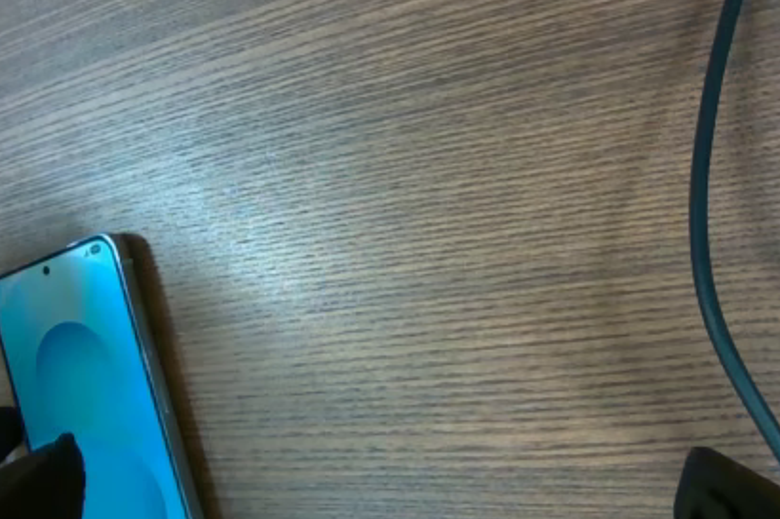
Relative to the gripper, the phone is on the left.
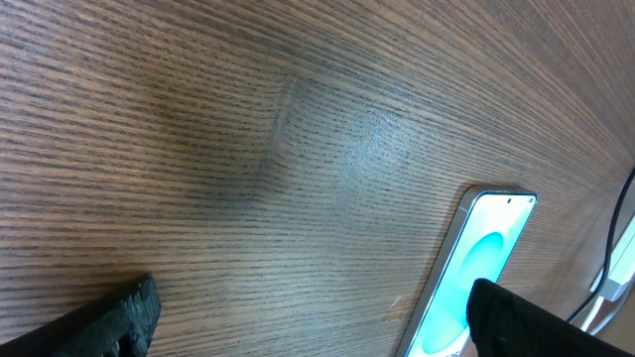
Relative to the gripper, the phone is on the right.
